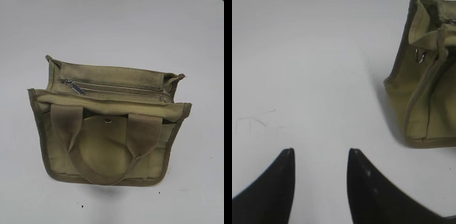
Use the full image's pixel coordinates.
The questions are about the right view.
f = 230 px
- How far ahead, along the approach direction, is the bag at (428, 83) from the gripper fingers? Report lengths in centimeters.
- About 21.7 centimeters along the axis.
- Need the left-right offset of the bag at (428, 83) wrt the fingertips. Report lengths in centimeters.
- Close to 15.5 centimeters to the right.
